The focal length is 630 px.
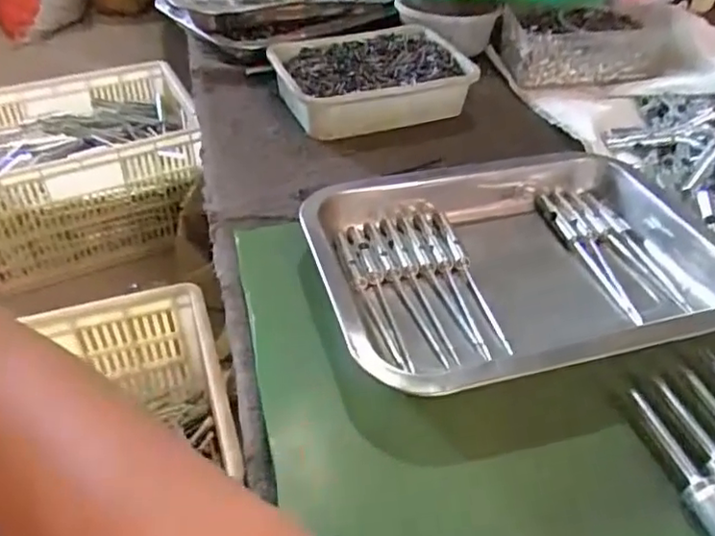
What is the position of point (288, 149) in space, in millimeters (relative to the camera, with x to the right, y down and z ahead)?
(-61, -105, 553)

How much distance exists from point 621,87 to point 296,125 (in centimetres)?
31.7

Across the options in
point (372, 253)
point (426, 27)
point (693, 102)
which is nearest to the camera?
point (372, 253)

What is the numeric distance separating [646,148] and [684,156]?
3.0 cm

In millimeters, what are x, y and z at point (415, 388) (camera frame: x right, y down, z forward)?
(29, 61, 318)

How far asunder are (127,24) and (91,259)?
4.101ft

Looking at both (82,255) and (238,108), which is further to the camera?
(82,255)

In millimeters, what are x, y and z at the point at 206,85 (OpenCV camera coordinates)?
(-151, -181, 619)

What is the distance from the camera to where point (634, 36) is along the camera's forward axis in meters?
0.603

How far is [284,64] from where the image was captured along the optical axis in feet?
1.903

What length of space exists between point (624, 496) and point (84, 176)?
1.010 metres

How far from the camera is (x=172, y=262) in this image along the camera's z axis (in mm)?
1278

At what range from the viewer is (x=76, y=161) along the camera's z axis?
1053 millimetres

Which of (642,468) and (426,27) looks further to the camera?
(426,27)

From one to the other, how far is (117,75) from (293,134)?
82.9 cm

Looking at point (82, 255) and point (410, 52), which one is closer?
point (410, 52)

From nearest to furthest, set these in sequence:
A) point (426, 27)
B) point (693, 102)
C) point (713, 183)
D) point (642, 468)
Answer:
point (642, 468), point (713, 183), point (693, 102), point (426, 27)

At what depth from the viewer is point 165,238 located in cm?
125.0

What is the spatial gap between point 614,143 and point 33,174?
896 millimetres

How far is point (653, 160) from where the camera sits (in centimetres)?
52.2

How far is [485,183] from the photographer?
488 mm

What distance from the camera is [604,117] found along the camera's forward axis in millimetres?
575

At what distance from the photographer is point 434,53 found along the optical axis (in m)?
0.594
